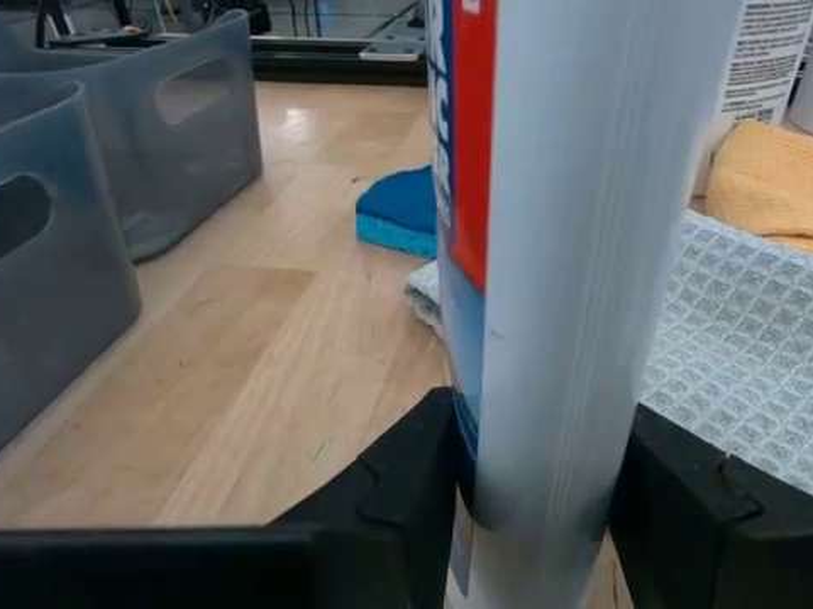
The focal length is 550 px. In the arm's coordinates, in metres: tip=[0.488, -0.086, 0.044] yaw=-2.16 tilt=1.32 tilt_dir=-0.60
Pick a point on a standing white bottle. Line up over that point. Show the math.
Standing white bottle: pixel (558, 254)
Spot straight below the gripper: (503, 548)
Gap right in the image ~ -0.002 m
Gap up in the image ~ -0.028 m (measured in the arm's xy plane; from this camera angle, the point appears above the landing spot)
Image right, in the arm's axes = (cos(yaw), sin(yaw)) = (cos(-2.16), sin(-2.16)) = (-0.556, -0.831)
Image up, in the arm's axes = (-sin(yaw), cos(yaw)) = (0.831, -0.556)
Move = gap right * image right + gap up * image up = -0.002 * (-0.556, -0.831) + (-0.028) * (0.831, -0.556) = (-0.022, 0.017) m
Target = tip + move = (0.488, -0.086) + (-0.022, 0.017) = (0.466, -0.069) m
Length of the move = sqrt((-0.022)**2 + 0.017**2) = 0.028 m
Lined up before moving (within 0.02 m)? 0.028 >= 0.02, so no
